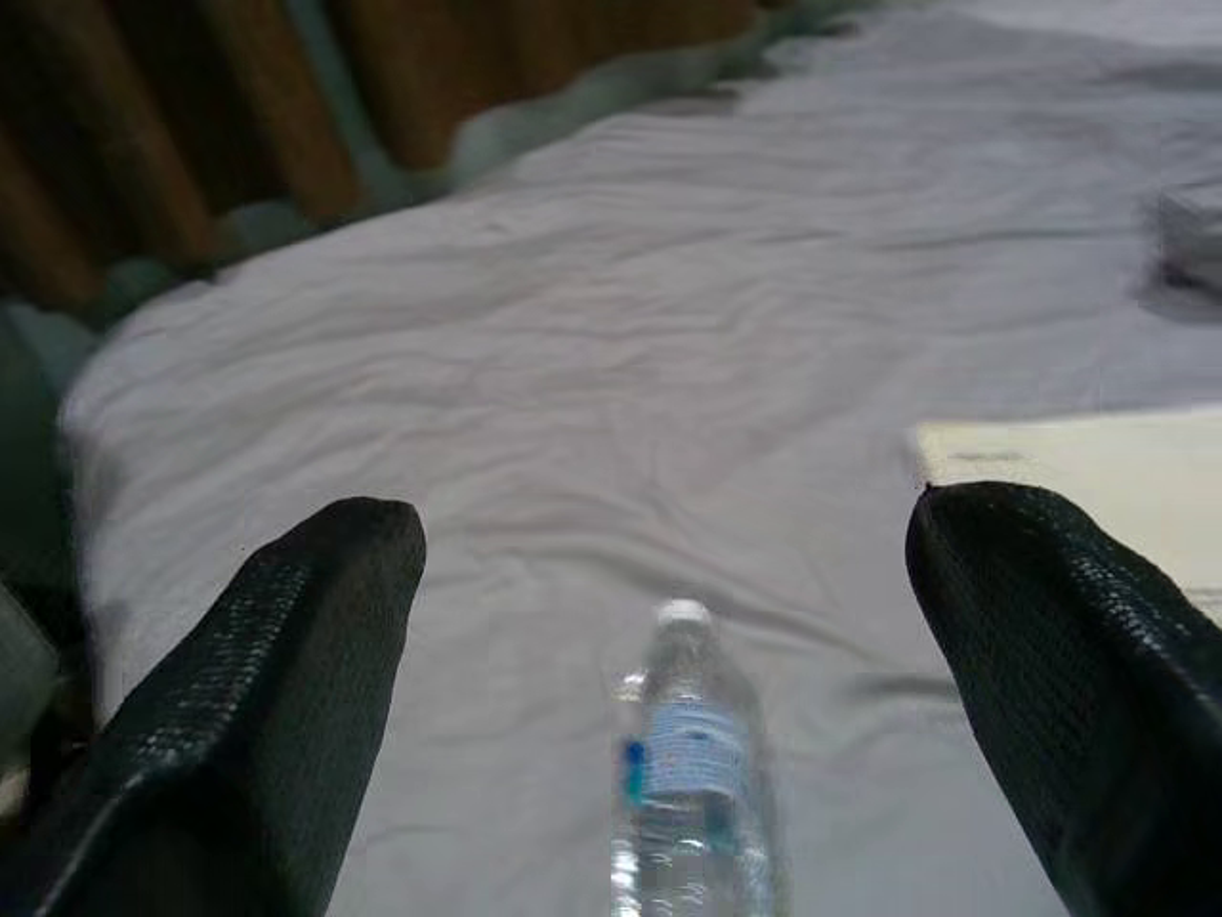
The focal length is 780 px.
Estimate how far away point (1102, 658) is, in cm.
6.5
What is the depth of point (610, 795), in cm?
35.3
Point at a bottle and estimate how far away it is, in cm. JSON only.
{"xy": [692, 784], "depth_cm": 32.0}
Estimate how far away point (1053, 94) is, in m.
0.916
